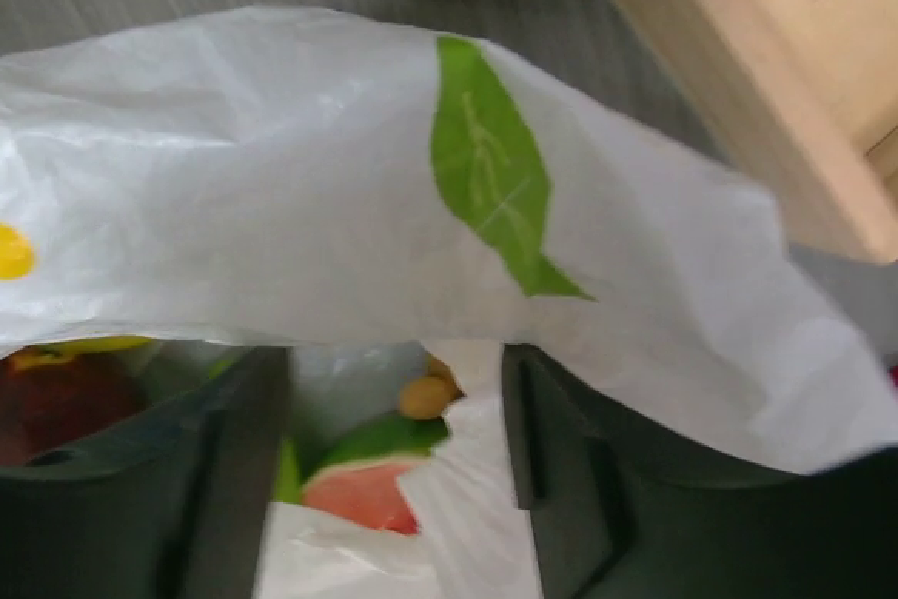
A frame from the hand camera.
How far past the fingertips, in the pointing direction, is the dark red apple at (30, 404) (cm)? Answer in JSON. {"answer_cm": 1.9}
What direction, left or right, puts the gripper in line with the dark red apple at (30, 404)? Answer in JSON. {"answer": "left"}
